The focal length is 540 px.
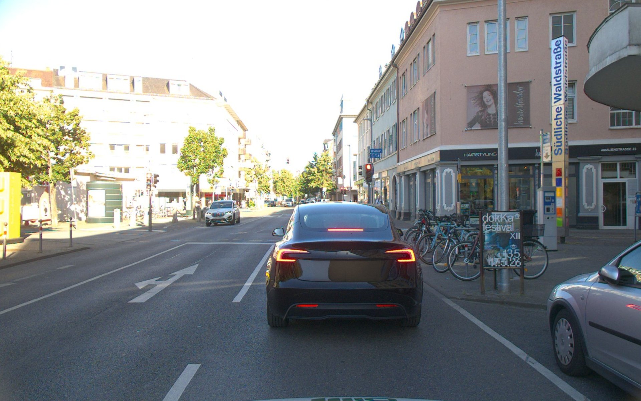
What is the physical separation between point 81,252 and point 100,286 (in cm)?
831

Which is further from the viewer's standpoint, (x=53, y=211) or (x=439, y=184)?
(x=53, y=211)

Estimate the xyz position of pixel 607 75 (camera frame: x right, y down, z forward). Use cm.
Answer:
(543, -224, 1040)

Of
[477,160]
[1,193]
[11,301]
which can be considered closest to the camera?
[11,301]

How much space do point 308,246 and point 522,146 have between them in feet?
74.2

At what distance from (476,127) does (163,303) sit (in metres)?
21.9

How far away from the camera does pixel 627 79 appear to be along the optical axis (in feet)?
35.0

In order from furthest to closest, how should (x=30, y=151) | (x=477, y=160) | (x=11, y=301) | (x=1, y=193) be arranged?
(x=477, y=160), (x=30, y=151), (x=1, y=193), (x=11, y=301)

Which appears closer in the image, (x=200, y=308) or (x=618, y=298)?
(x=618, y=298)

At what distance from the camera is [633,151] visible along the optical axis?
80.6ft

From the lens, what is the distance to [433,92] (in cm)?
2907

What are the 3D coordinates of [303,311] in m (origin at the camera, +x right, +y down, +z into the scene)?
(-0.23, 1.14, 5.65)

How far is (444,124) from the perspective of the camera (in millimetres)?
27373

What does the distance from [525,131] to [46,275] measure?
21846 millimetres

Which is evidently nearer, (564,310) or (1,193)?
(564,310)

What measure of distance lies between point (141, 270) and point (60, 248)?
785 centimetres

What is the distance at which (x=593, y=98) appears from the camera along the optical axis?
41.5ft

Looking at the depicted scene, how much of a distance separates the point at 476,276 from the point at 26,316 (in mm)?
7317

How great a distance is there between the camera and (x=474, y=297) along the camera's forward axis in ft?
27.3

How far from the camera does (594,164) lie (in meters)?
25.2

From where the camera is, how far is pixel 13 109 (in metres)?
20.8

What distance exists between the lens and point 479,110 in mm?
26815

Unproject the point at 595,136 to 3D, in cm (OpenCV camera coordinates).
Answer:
(1256, -269, 2516)
